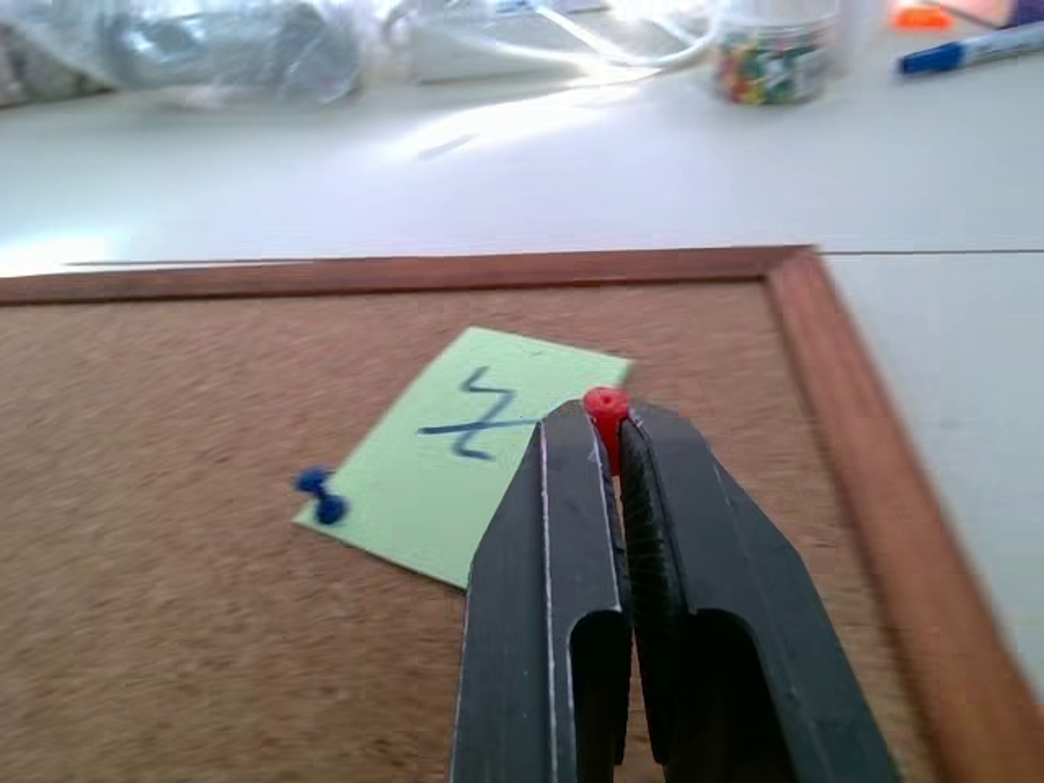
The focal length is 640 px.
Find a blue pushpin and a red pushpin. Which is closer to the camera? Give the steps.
Blue pushpin: pixel (320, 495), depth ≈ 13.8 cm
Red pushpin: pixel (606, 405), depth ≈ 9.4 cm
Depths: 9.4 < 13.8
Closer to the camera: red pushpin
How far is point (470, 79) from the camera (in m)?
0.406
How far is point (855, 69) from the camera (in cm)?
36.3
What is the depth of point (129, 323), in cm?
21.2
